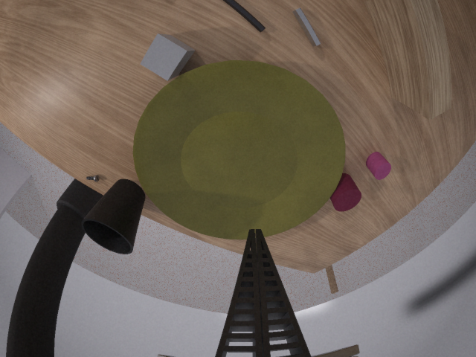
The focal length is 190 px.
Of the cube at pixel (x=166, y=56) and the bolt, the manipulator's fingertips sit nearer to the cube.
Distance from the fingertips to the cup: 0.144 metres.
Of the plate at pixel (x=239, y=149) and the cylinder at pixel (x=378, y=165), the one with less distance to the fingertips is the plate.
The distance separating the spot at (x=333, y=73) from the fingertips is 0.153 metres.
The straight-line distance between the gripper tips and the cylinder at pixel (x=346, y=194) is 0.124 metres.
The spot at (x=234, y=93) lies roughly 0.110 metres from the fingertips.
